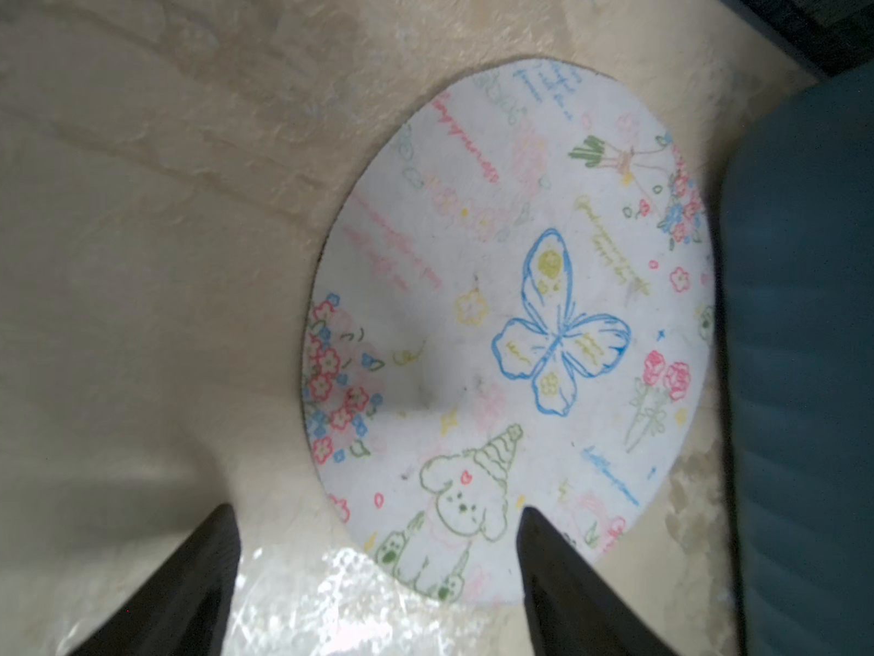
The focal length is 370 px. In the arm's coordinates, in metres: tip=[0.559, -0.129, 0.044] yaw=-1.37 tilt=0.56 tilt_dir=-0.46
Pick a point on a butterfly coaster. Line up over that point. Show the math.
Butterfly coaster: pixel (503, 340)
Going straight down, the gripper lands at: (376, 500)
Offset right in the image ≈ 0.043 m
Offset up in the image ≈ 0.043 m
Image right, in the arm's axes = (cos(yaw), sin(yaw)) = (cos(-1.37), sin(-1.37)) = (0.199, -0.980)
Image up, in the arm's axes = (-sin(yaw), cos(yaw)) = (0.980, 0.199)
Move = offset right · image right + offset up · image up = 0.043 · (0.199, -0.980) + 0.043 · (0.980, 0.199) = (0.051, -0.034) m
Target = tip + move = (0.559, -0.129) + (0.051, -0.034) = (0.610, -0.163) m
Length of the move = √(0.051² + (-0.034)²) = 0.061 m
Lined up to begin with (within 0.02 m)? 0.061 ≥ 0.02, so no
